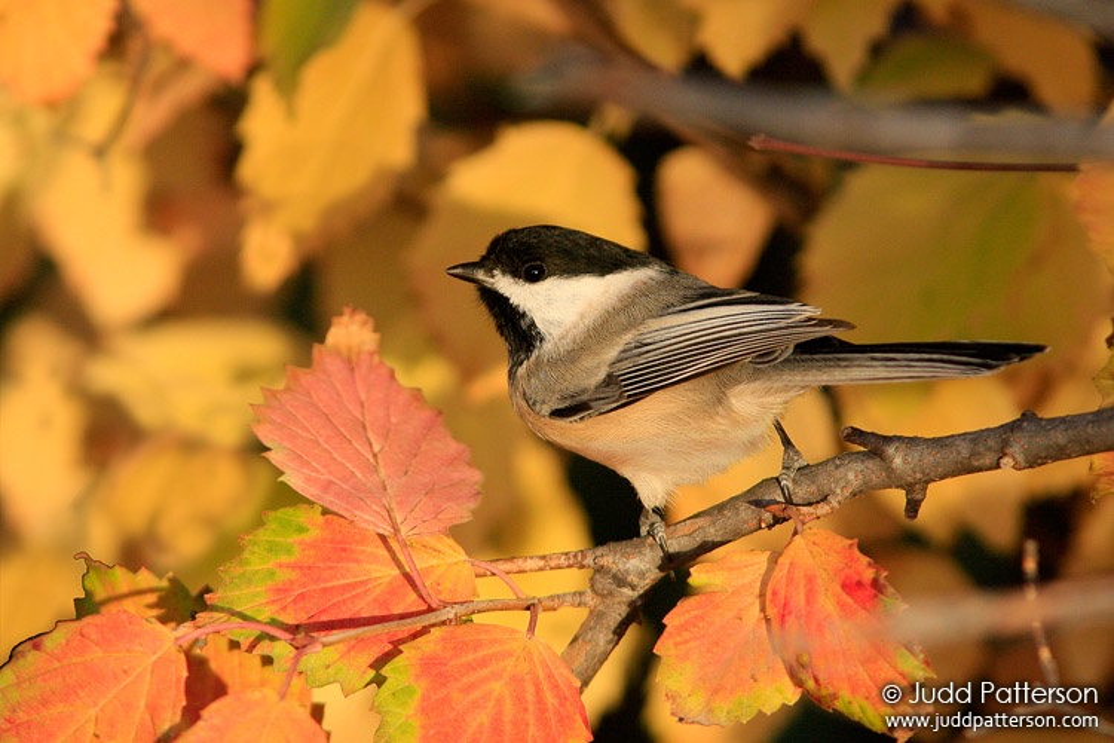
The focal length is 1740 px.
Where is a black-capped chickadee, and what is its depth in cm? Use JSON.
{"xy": [670, 355], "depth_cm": 39.7}
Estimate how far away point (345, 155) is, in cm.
38.3
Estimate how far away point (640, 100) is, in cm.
39.3
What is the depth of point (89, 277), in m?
0.439
